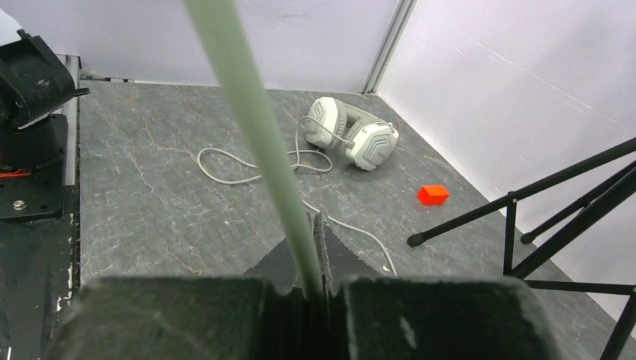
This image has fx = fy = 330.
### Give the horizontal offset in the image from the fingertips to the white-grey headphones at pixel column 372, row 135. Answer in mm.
right by 96 millimeters

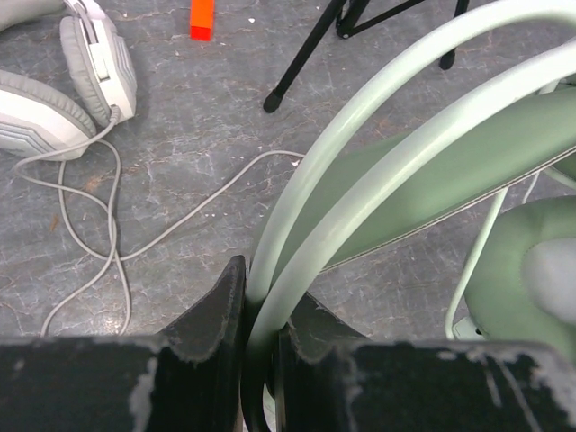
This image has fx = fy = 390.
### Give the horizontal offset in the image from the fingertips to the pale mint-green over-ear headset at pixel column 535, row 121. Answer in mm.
right by 77 millimeters

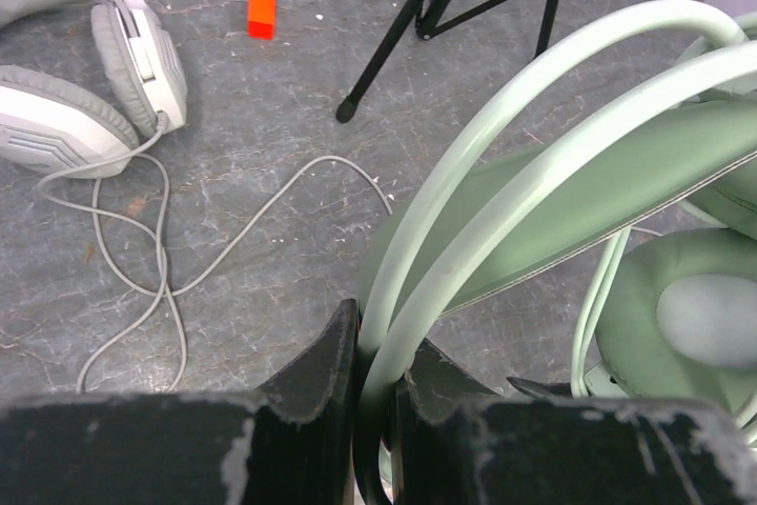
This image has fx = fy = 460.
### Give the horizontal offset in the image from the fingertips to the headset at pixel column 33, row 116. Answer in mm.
left by 241 millimeters

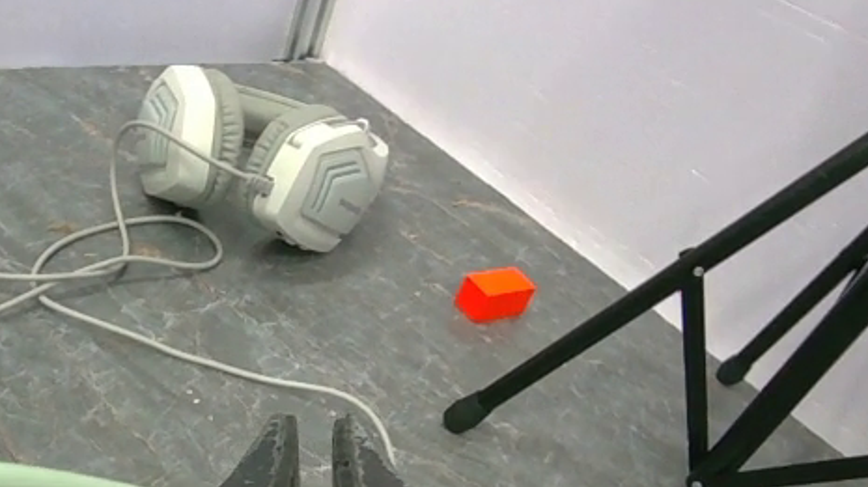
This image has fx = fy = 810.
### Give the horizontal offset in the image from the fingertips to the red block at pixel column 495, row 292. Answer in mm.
right by 121 millimeters

